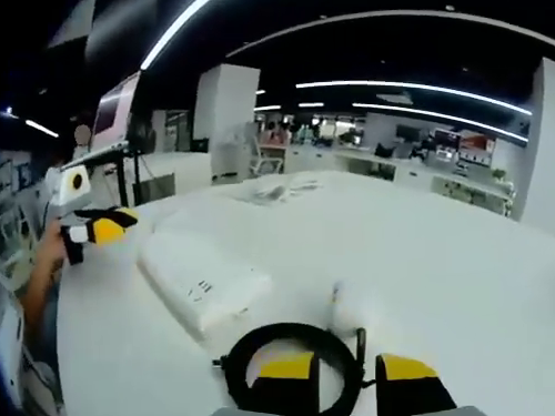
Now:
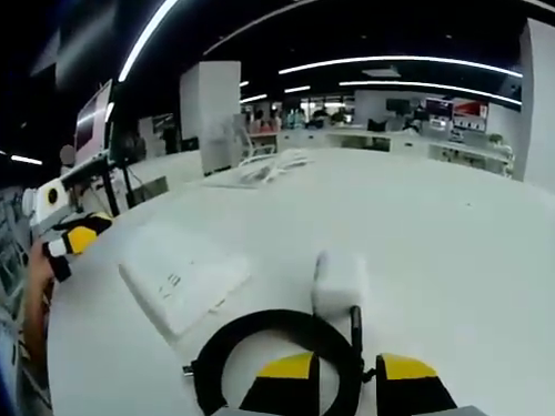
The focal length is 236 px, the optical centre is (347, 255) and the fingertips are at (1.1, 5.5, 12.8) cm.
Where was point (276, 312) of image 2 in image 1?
[295, 325]
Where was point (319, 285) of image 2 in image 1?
[335, 308]
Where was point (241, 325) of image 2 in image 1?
[264, 332]
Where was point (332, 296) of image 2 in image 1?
[345, 318]
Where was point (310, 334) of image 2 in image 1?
[322, 346]
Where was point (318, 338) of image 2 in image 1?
[328, 350]
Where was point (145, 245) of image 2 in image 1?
[170, 248]
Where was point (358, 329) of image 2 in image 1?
[363, 347]
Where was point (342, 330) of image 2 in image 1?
[350, 346]
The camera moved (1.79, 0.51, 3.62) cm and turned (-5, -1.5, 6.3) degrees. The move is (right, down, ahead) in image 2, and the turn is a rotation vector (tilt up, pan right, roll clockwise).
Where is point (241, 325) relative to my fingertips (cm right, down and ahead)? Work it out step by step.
In image 1: (264, 332)
Lens distortion: too large to triangulate
Depth by eye: about 13.7 cm
Right of the camera: about -6.9 cm
Down from the camera: about 4.6 cm
Offset = (right, down, depth) - fingertips = (-6.9, 4.6, 13.7) - (1.1, 5.5, 12.8) = (-8.0, -0.9, 0.9) cm
Would the fingertips close on that exact spot? no
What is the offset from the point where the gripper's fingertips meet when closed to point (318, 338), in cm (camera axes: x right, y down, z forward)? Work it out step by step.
In image 1: (328, 350)
Lens distortion: too large to triangulate
Depth by eye: about 13.4 cm
Right of the camera: about -1.8 cm
Down from the camera: about 5.0 cm
Offset = (right, down, depth) - fingertips = (-1.8, 5.0, 13.4) - (1.1, 5.5, 12.8) = (-2.9, -0.5, 0.6) cm
Would the fingertips close on that exact spot? maybe
